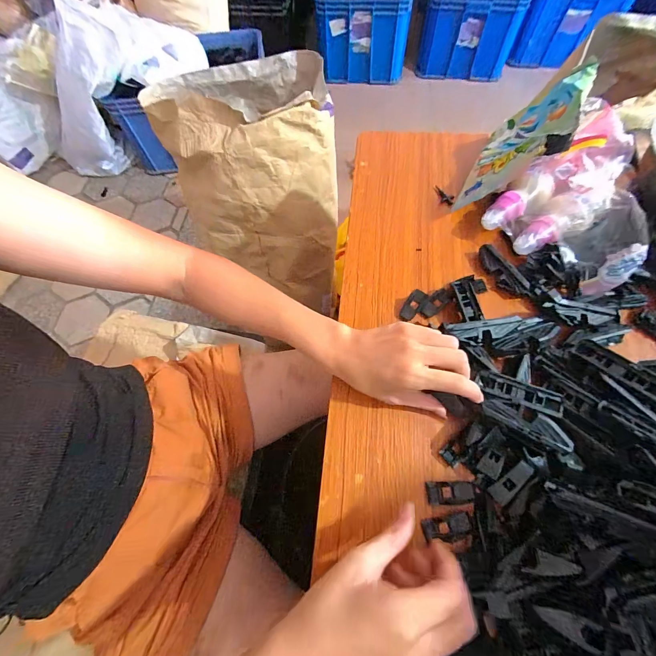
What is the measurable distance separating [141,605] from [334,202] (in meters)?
0.737

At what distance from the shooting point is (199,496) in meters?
0.428

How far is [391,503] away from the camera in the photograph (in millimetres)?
279

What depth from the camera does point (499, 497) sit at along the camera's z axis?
27.0 centimetres

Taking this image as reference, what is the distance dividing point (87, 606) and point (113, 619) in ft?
0.182

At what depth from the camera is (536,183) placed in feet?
1.195

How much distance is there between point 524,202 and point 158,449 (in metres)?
0.538

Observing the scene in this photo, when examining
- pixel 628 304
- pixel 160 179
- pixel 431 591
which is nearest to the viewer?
pixel 431 591

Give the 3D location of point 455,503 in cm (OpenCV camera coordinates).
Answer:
(11.1, 15.3, 27.5)

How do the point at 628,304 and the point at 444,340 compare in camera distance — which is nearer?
the point at 444,340

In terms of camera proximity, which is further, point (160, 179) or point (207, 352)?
point (160, 179)

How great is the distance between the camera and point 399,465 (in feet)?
0.960

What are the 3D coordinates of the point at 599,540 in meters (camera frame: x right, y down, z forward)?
(0.199, 0.156, 0.231)

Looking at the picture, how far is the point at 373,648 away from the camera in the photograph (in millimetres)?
179

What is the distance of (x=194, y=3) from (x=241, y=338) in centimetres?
153.8

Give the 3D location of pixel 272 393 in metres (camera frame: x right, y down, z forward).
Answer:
(-0.088, 0.104, 0.503)

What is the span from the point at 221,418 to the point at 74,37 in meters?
1.348

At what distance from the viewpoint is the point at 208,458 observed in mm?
451

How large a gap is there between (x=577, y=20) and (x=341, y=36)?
1.010 m

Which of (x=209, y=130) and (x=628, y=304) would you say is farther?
(x=209, y=130)

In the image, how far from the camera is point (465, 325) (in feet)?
0.998

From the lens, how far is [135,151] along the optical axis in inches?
53.57

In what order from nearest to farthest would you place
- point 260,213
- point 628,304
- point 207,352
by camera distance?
point 628,304 → point 207,352 → point 260,213
